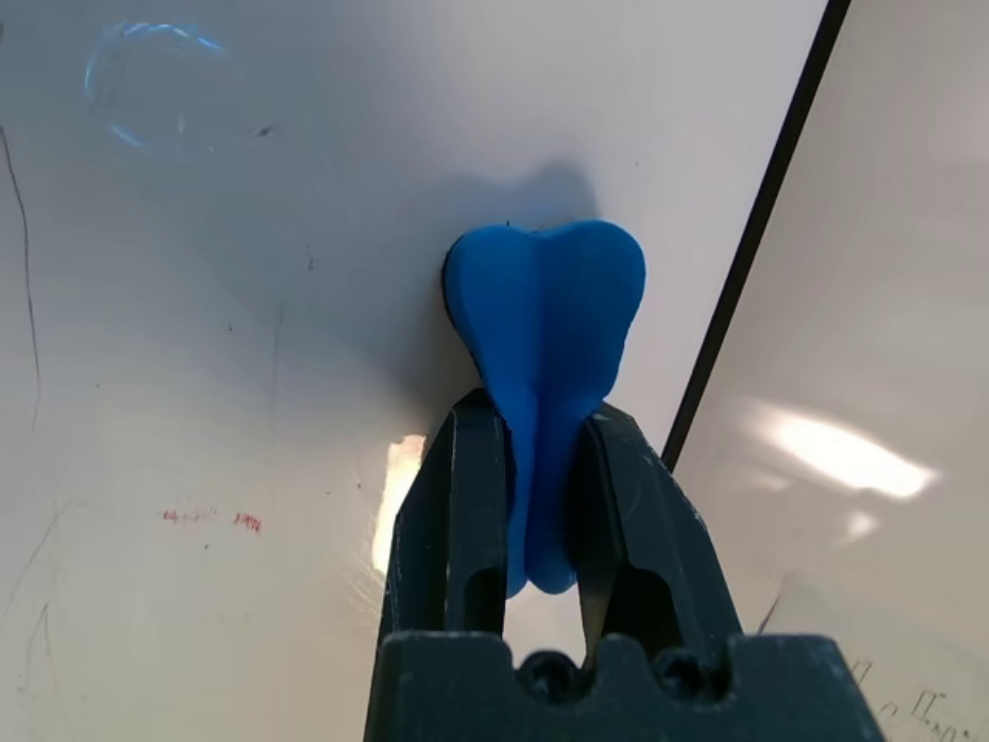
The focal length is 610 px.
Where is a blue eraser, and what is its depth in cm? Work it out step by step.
Location: (546, 340)
Edge pixels: (541, 231), (562, 590)
Size in pixels = sqrt((562 - 541)^2 + (590 - 231)^2) = 360 px
True size ≈ 6.8 cm
Depth = focal length * true size / size in pixels = 610 * 6.8 / 360 = 11.5 cm
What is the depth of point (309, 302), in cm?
11.1
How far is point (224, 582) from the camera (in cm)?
12.8
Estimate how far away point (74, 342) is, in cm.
9.6
